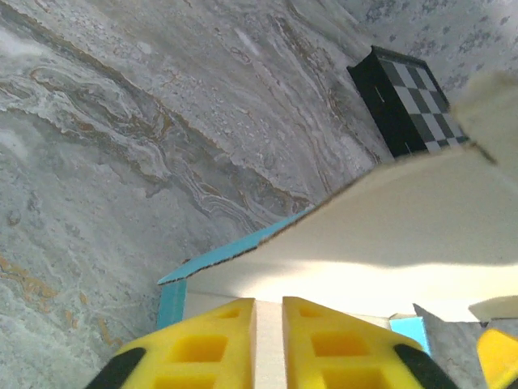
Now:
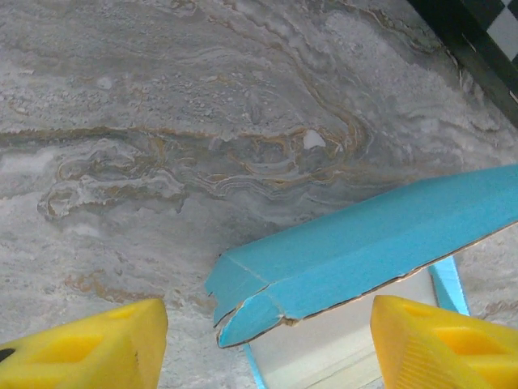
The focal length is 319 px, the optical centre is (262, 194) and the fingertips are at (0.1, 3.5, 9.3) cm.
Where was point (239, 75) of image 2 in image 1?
[265, 124]
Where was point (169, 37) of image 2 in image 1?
[220, 63]
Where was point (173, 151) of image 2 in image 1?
[177, 138]
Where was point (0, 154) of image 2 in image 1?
out of view
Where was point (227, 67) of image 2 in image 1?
[258, 112]
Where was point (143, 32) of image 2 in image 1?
[201, 45]
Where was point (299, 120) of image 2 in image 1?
[306, 190]
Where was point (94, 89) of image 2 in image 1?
[131, 44]
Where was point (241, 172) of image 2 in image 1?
[237, 200]
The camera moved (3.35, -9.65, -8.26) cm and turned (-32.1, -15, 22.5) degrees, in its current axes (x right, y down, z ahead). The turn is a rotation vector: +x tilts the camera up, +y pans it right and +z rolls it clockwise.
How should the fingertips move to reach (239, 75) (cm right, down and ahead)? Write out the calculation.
In image 1: (265, 124)
Lens distortion: small
Corrected for the turn = (265, 124) rotated by (32.1, 15, -22.5) degrees = (284, -134)
Shift in y = -134 - 75 = -209 px
Pixels from centre = -134 - 194 = -328 px
Depth = (focal length × move down - pixels from centre × move ahead) / shift = (319 × (-9.65) - (-328) × (-8.26)) / (-209) = (-3078.35 - 2709.28) / (-209) = -5787.63 / (-209) = 27.7 cm
Right of the camera = (x - centre x) × depth / focal length = (239 - 262) × 27.7 / 319 = -2.0 cm
Down from the camera = (y - centre y) × depth / focal length = (75 - 194) × 27.7 / 319 = -10.3 cm
From the fingertips = (right, down, depth) - fingertips = (-2.0, -10.3, 27.7) - (0.1, 3.5, 9.3) = (-2.1, -13.8, 18.4) cm
Between the fingers? no
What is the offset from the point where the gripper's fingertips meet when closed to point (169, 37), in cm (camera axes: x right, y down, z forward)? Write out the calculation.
In image 1: (220, 63)
Lens distortion: small
Corrected for the turn = (220, 63) rotated by (32.1, 15, -22.5) degrees = (186, -205)
Shift in y = -205 - 37 = -242 px
Pixels from centre = -205 - 194 = -399 px
Depth = (focal length × move down - pixels from centre × move ahead) / shift = (319 × (-9.65) - (-399) × (-8.26)) / (-242) = (-3078.35 - 3295.74) / (-242) = -6374.09 / (-242) = 26.3 cm
Right of the camera ≈ -7.8 cm
Down from the camera ≈ -13.2 cm
From the fingertips = (right, down, depth) - fingertips = (-7.8, -13.2, 26.3) - (0.1, 3.5, 9.3) = (-7.9, -16.7, 17.0) cm
Between the fingers? no
